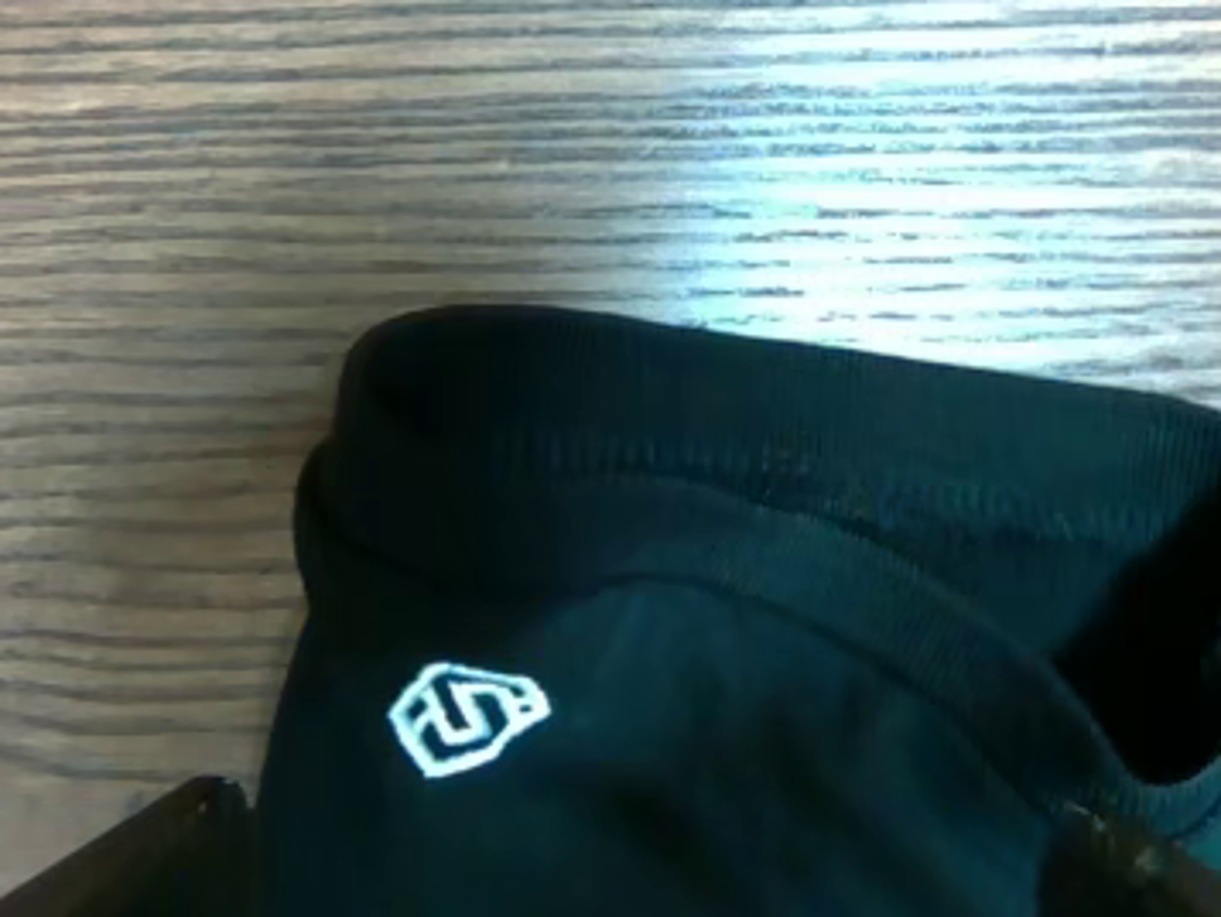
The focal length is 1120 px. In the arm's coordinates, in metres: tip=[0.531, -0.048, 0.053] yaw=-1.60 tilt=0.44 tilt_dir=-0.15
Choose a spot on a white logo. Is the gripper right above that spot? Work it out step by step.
White logo: at (466, 706)
Where the gripper would land: (627, 696)
Offset right in the picture ≈ -0.021 m
Offset up in the picture ≈ -0.001 m
Picture right, in the arm's axes = (cos(yaw), sin(yaw)) = (cos(-1.60), sin(-1.60)) = (-0.029, -1.000)
Picture up, in the arm's axes = (-sin(yaw), cos(yaw)) = (1.000, -0.029)
Move = offset right * picture right + offset up * picture up = -0.021 * (-0.029, -1.000) + (-0.001) * (1.000, -0.029) = (0.000, 0.021) m
Target = tip + move = (0.531, -0.048) + (0.000, 0.021) = (0.531, -0.027) m
Distance to move = sqrt(0.000^2 + 0.021^2) = 0.021 m
Lined up (within 0.02 m)? 0.021 >= 0.02, so no
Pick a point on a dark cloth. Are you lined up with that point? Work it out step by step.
Dark cloth: at (901, 600)
Where the gripper would land: (627, 696)
Offset right in the picture ≈ 0.036 m
Offset up in the picture ≈ 0.013 m
Picture right, in the arm's axes = (cos(yaw), sin(yaw)) = (cos(-1.60), sin(-1.60)) = (-0.029, -1.000)
Picture up, in the arm's axes = (-sin(yaw), cos(yaw)) = (1.000, -0.029)
Move = offset right * picture right + offset up * picture up = 0.036 * (-0.029, -1.000) + 0.013 * (1.000, -0.029) = (0.012, -0.036) m
Target = tip + move = (0.531, -0.048) + (0.012, -0.036) = (0.543, -0.084) m
Distance to move = sqrt(0.012^2 + (-0.036)^2) = 0.038 m
Lined up (within 0.02 m)? 0.038 >= 0.02, so no
